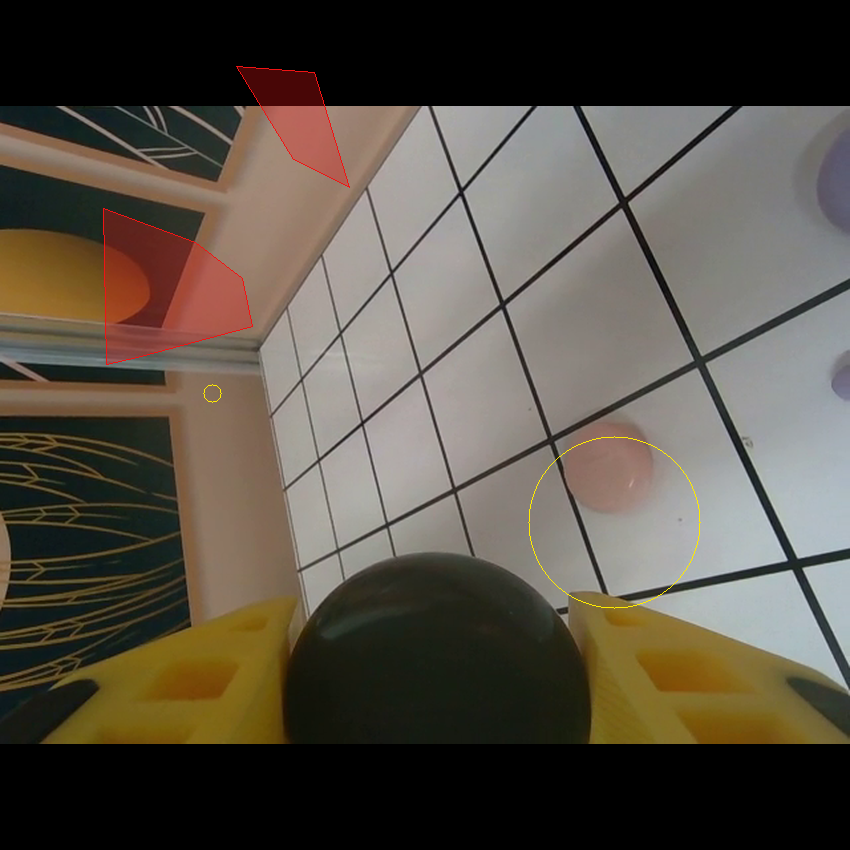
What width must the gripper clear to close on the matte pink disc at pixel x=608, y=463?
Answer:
4.8 centimetres
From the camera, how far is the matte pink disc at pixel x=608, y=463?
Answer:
27.8 centimetres
